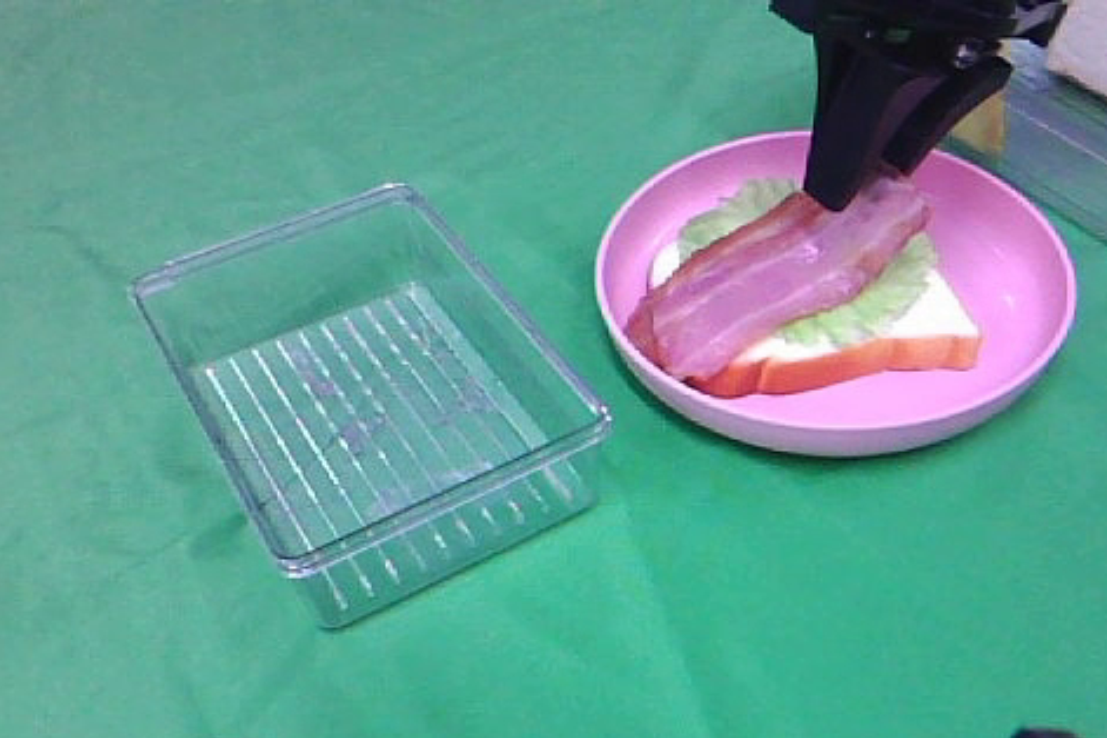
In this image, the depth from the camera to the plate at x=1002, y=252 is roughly 54.6 cm.
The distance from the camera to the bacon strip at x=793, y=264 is 51.4 cm.
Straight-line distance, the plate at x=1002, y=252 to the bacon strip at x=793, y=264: 10.8 cm.
